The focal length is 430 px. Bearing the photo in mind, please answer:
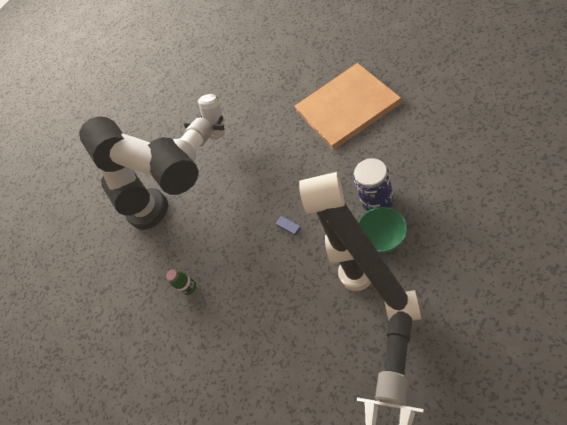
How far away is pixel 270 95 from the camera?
1481 millimetres

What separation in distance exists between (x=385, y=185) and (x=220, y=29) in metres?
1.130

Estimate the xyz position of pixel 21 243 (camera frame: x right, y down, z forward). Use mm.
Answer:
(-922, 111, 1500)

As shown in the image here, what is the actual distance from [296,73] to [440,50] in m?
0.476

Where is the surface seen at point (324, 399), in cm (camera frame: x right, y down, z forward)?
(9.2, 41.7, 94.7)

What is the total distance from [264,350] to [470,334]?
474 millimetres

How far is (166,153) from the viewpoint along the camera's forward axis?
1.065m

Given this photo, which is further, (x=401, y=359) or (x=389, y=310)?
(x=389, y=310)

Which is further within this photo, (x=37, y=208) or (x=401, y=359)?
(x=37, y=208)

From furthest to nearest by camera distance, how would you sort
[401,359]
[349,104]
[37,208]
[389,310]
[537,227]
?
[37,208], [349,104], [537,227], [389,310], [401,359]

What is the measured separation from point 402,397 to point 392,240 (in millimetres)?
391

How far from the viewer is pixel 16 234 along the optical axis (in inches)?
60.39

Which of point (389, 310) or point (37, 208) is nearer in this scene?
point (389, 310)

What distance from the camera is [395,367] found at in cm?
84.6

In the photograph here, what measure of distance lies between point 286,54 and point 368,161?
71.2 centimetres

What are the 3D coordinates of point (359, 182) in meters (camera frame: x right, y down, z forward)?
(0.183, -0.072, 1.031)

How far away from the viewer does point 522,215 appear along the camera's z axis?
1.012m

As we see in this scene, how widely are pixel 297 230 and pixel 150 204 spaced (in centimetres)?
48.6

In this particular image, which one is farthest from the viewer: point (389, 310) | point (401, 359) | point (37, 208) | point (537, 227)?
point (37, 208)

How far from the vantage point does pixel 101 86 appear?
1.832m

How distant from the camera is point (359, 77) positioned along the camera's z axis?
53.52 inches

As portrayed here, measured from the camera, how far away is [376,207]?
43.27 inches

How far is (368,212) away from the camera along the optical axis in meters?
1.085
